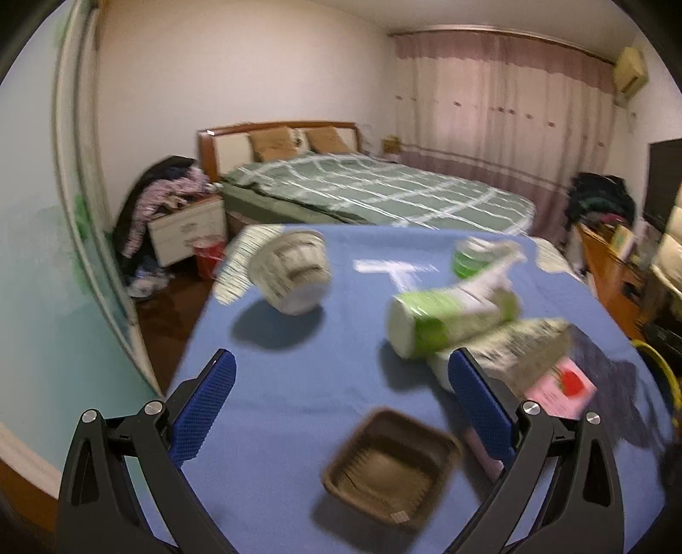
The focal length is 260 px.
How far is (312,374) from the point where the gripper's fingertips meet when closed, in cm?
9.4

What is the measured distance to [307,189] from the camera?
1.490 m

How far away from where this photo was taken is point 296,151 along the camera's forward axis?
7.284 ft

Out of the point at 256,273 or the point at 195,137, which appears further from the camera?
the point at 195,137

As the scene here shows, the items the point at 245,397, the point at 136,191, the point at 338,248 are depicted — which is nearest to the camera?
the point at 245,397

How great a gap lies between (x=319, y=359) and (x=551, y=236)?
3099 mm

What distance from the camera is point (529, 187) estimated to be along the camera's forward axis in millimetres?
2170

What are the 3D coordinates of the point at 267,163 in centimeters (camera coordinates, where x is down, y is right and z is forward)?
(-96.1, -58.1, 193.2)

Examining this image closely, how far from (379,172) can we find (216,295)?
2.121 meters

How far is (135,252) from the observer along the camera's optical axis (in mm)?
1420

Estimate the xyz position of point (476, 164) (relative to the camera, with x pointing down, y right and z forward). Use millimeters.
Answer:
(-1369, 1619, 2551)

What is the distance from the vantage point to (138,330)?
48.28 inches

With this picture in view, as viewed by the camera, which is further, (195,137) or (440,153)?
(440,153)

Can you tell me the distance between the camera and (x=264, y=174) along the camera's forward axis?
176.9 cm

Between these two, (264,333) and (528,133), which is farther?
(528,133)

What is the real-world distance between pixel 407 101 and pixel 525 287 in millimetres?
3495

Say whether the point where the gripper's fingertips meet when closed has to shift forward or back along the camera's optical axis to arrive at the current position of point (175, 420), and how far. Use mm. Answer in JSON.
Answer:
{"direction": "back", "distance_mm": 70}

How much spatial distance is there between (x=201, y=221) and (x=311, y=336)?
177.3 cm

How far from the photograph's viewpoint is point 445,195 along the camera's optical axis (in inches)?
59.38

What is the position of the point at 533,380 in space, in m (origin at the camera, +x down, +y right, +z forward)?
(0.071, 0.138, 0.137)

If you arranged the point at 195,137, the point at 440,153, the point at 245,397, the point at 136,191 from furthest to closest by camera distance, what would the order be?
the point at 440,153 → the point at 195,137 → the point at 136,191 → the point at 245,397

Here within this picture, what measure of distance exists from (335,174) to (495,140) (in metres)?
1.995

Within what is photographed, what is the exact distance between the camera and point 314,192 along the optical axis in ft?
4.699

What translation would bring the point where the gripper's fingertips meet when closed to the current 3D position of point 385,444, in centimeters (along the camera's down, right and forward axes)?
(7.4, 3.2, 1.9)

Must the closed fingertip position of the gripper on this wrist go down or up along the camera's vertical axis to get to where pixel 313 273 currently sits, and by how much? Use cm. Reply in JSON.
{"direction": "up", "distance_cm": 4.1}

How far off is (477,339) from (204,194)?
1.992 meters

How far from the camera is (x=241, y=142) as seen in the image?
1933mm
